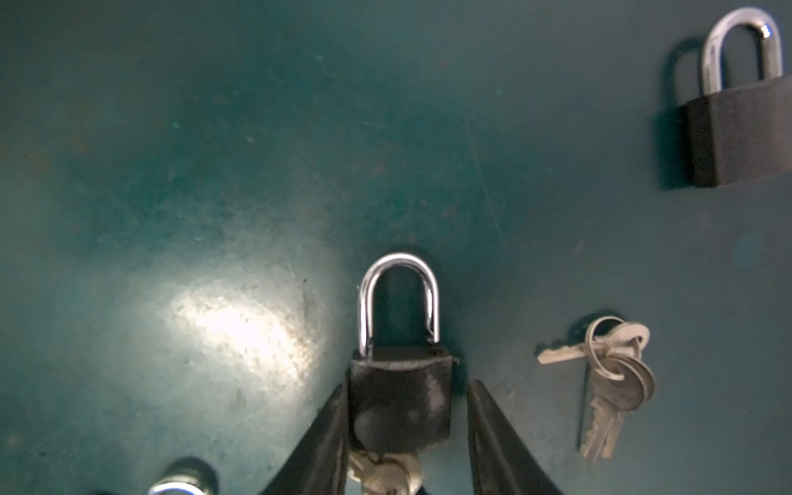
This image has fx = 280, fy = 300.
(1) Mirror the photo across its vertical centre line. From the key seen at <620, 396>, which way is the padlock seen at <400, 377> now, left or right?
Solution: right
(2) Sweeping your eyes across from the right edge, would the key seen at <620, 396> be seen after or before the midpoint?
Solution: before
